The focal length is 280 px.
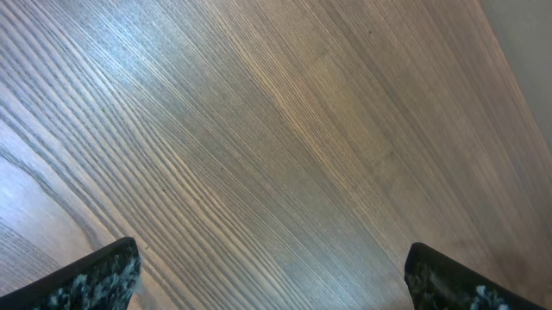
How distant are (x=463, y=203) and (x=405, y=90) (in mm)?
212

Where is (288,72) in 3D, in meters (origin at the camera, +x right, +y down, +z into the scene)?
(0.014, -0.100, 0.336)

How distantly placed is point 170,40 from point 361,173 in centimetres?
28.2

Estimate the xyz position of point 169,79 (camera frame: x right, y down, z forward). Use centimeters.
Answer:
(-11.2, -8.0, 29.1)

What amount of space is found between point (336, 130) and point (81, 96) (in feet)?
0.927

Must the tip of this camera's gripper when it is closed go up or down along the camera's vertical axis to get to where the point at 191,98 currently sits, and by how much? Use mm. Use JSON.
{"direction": "up", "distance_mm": 95}

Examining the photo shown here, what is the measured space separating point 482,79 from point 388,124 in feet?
0.675

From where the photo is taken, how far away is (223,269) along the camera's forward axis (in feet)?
1.046

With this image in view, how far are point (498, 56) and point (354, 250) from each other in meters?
0.405

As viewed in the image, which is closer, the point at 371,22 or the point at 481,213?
the point at 371,22

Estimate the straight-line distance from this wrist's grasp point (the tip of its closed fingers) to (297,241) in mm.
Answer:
265

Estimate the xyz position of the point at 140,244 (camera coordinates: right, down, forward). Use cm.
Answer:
(-14.1, 9.2, 28.8)

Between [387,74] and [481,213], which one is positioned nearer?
[387,74]

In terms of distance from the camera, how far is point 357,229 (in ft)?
1.242

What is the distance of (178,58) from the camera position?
0.293 metres

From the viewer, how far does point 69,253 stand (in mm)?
267

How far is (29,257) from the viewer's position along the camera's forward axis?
0.257 meters

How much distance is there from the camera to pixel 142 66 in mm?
282

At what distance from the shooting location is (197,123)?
0.993 feet

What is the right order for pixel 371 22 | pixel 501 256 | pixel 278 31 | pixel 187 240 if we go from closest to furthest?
pixel 187 240
pixel 278 31
pixel 371 22
pixel 501 256

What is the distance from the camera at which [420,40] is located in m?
0.404

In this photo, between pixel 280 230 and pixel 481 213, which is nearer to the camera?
pixel 280 230

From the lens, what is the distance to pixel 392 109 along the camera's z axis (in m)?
0.391

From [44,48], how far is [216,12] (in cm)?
16.7

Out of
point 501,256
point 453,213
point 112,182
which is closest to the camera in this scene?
point 112,182

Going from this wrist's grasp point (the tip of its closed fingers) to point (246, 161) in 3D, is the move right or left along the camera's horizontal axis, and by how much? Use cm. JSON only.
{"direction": "left", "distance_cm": 3.4}

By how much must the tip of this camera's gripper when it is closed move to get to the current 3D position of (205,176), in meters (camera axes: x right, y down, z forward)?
(-0.077, -0.011, 0.213)
